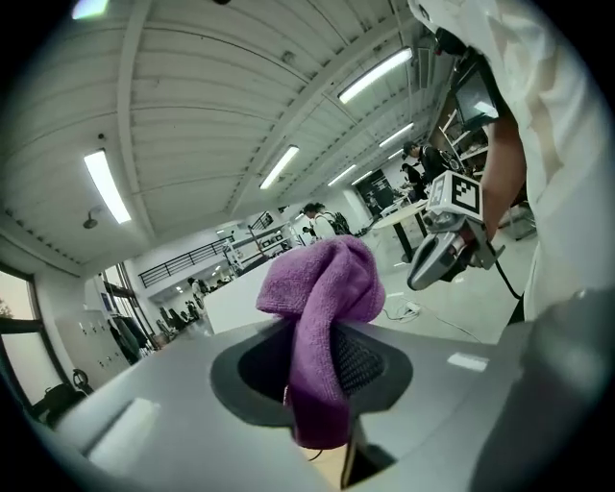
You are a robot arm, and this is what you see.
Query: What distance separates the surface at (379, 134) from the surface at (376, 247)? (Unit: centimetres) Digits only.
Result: 340.6
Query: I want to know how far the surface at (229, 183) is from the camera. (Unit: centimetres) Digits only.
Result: 260.3
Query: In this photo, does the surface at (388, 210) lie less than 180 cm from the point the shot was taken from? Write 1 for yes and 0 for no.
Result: 0
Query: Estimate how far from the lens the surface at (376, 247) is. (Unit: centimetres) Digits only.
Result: 356.2
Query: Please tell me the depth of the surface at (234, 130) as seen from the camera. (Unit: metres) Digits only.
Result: 1.521
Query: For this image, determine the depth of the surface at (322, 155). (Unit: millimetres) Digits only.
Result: 3454
